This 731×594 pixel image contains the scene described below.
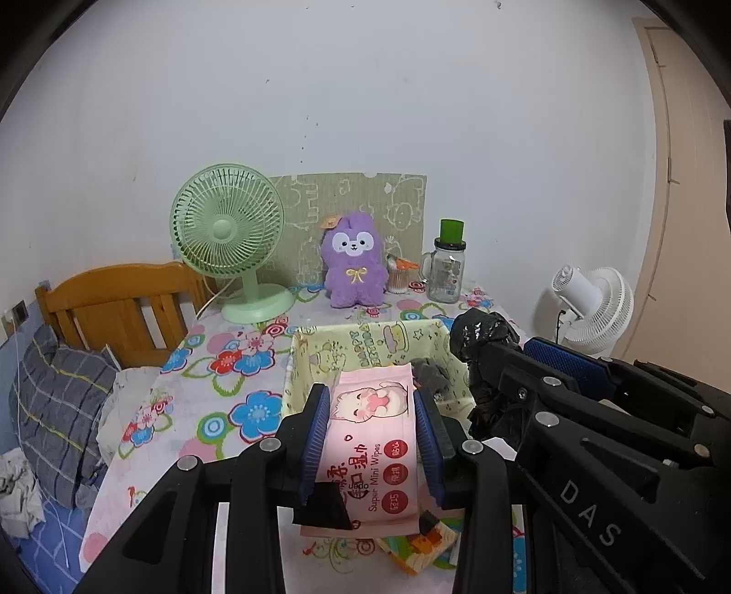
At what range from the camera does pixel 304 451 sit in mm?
75

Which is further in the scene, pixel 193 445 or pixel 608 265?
pixel 608 265

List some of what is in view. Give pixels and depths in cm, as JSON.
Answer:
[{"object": "flowered table", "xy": [219, 398], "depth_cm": 36.2}, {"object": "green fan", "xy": [228, 237], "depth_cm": 42.0}, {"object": "purple plush toy", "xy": [352, 265], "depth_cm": 58.6}, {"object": "yellow fabric basket", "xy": [309, 361], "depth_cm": 36.7}]

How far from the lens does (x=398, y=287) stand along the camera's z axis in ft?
2.211

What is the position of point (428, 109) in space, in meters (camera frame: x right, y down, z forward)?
(0.145, -0.508, 0.532)

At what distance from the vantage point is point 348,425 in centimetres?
10.9

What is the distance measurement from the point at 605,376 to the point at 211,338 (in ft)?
1.900

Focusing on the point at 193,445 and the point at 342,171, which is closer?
the point at 193,445

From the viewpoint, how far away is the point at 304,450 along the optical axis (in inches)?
2.96

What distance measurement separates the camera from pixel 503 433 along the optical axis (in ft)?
0.403

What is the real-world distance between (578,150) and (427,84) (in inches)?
21.06

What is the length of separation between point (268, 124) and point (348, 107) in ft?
0.624

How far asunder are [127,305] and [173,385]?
52.7 centimetres

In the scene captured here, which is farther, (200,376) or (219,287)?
(219,287)

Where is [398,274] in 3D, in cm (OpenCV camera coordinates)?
(7.0, -10.5, 64.8)

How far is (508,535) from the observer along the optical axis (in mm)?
40

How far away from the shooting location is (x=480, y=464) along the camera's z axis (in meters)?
0.063

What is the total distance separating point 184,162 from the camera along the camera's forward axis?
51.1 centimetres
